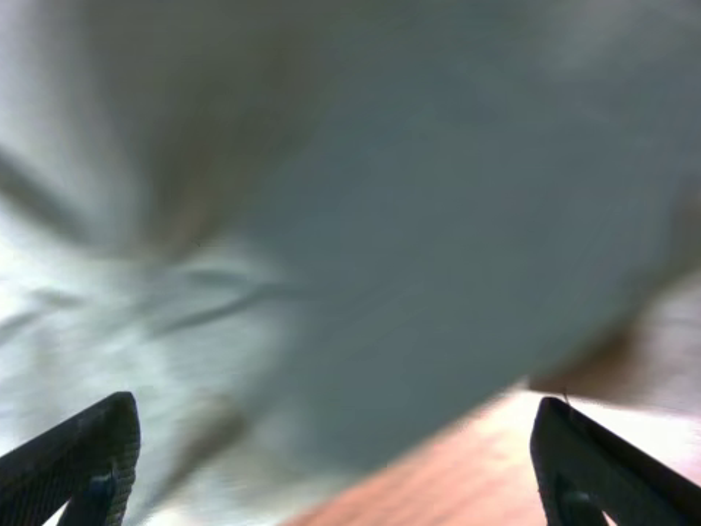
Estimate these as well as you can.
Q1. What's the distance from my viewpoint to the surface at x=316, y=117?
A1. roughly 99 mm

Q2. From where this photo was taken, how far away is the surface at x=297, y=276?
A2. roughly 115 mm

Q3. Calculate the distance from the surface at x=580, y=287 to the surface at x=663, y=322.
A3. roughly 17 mm

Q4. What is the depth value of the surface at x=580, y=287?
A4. roughly 96 mm

